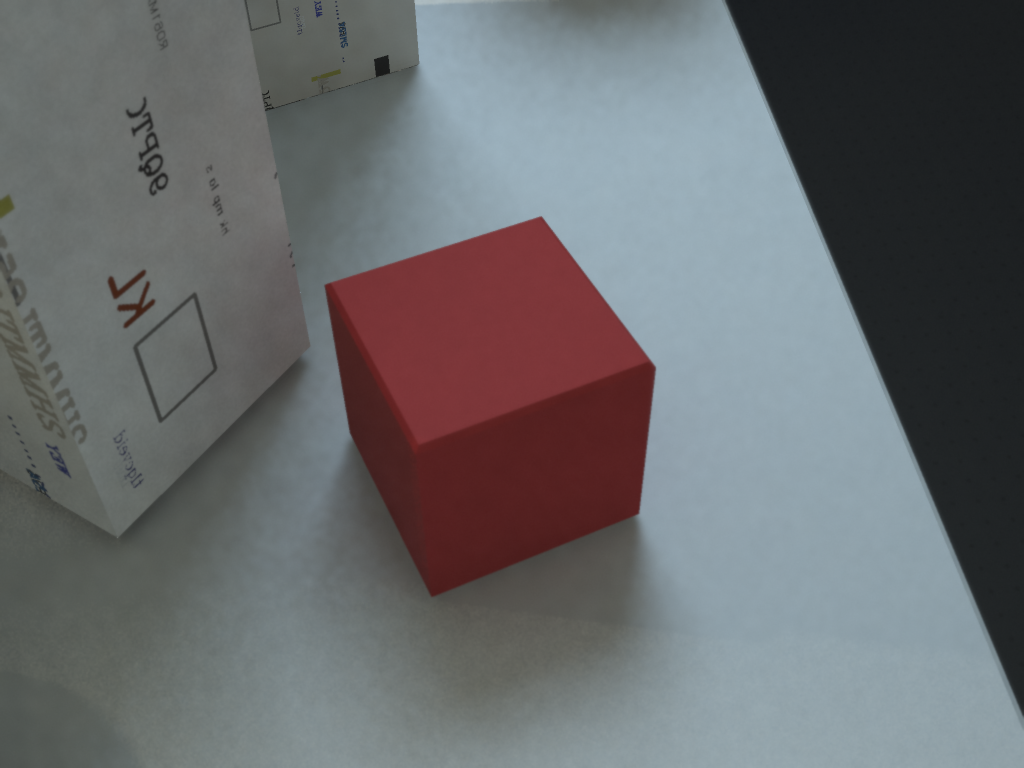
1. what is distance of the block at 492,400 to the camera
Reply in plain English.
Roughly 21 cm from the viewpoint.
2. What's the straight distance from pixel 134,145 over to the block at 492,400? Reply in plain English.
Roughly 8 cm in a straight line.
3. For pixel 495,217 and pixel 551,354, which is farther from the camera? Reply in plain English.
Pixel 495,217, it's more distant.
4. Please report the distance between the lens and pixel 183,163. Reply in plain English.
Depth: 22 cm.
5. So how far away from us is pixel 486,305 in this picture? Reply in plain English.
23 cm.
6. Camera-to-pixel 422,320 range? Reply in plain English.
That's 23 cm.
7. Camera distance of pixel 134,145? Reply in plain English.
About 21 cm from the camera.
